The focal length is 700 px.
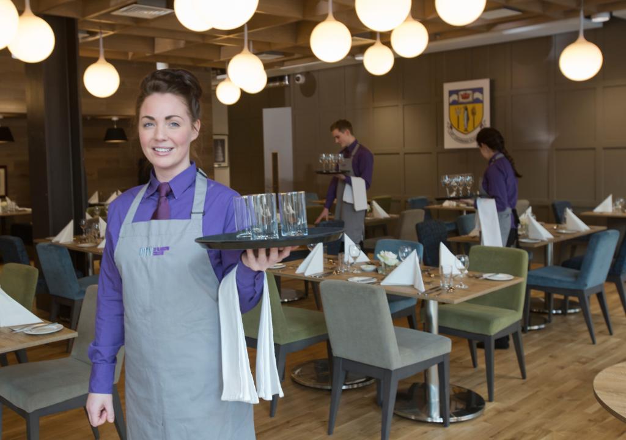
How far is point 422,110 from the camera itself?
10742mm

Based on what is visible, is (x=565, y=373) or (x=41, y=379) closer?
(x=41, y=379)

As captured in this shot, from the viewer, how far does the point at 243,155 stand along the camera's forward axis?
47.5 ft

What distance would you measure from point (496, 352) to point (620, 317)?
1.82 metres

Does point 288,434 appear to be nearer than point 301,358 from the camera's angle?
Yes

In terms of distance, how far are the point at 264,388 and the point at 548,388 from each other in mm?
3344

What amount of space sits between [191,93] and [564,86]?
815 cm

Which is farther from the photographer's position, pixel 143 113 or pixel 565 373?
pixel 565 373

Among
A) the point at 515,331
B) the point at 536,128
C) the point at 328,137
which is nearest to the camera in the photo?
the point at 515,331

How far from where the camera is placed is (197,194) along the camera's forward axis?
1966 mm

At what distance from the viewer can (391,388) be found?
3740 millimetres

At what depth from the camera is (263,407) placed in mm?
4555

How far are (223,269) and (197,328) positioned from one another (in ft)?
0.58

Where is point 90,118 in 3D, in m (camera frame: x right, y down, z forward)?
(-3.83, -1.75, 12.02)

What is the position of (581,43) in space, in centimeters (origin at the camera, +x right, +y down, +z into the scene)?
(262, -171, 678)

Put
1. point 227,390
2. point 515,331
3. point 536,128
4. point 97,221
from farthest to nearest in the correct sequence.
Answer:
point 536,128, point 97,221, point 515,331, point 227,390

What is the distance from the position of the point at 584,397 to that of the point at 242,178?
10.6m

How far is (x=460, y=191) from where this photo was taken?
8273mm

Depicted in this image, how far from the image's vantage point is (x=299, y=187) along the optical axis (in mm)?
12922

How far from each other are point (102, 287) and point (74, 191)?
5.76m

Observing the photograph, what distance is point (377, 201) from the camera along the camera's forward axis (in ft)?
33.2

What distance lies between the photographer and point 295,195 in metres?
2.12

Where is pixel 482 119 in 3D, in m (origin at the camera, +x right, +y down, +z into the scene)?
(2.41, -1.43, 9.91)
